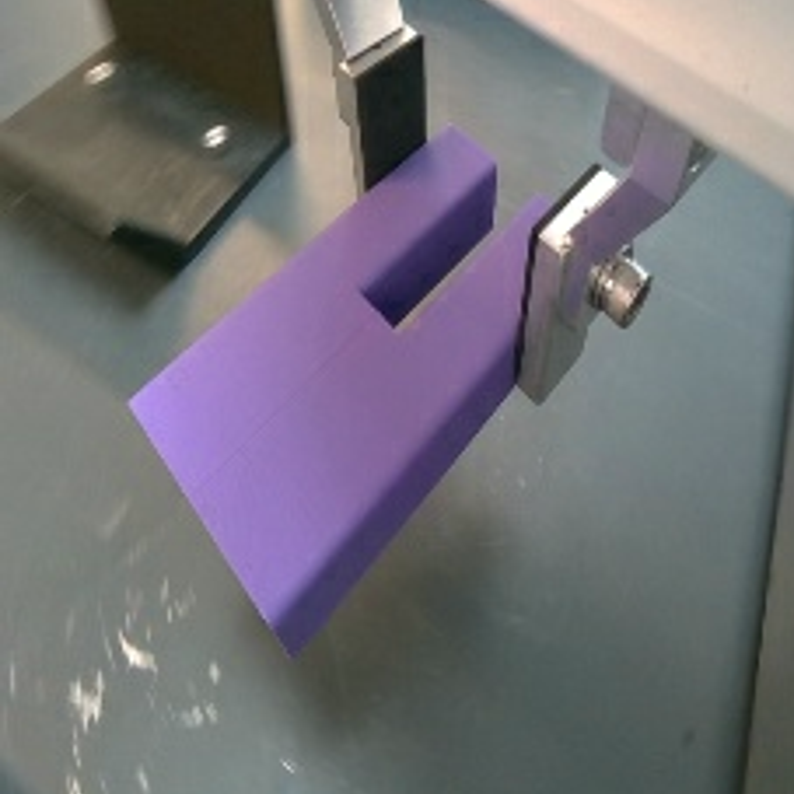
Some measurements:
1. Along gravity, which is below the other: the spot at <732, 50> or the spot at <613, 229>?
spot at <613, 229>
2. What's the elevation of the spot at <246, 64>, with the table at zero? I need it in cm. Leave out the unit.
3.0
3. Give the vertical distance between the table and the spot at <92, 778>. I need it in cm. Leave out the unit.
0.0
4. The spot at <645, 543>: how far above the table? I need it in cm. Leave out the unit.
0.0
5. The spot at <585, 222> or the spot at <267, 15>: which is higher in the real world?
spot at <585, 222>
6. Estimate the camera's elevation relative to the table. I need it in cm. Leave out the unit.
17.9
